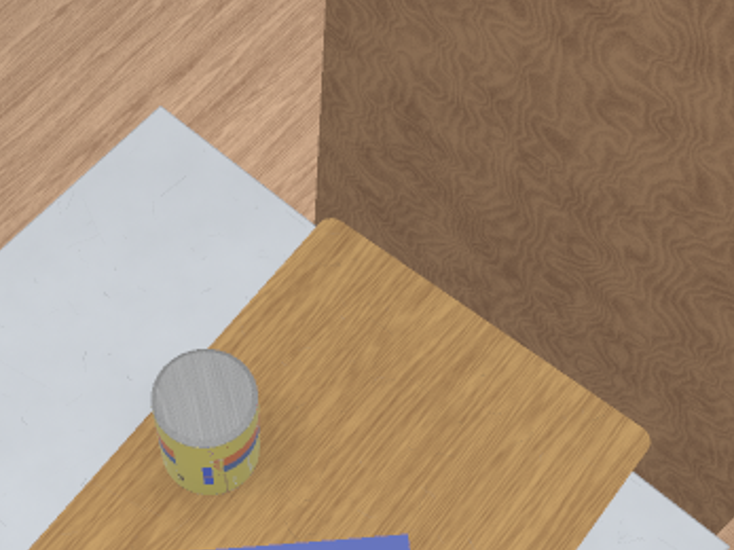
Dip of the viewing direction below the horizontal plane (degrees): 63
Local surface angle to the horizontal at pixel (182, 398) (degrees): 0
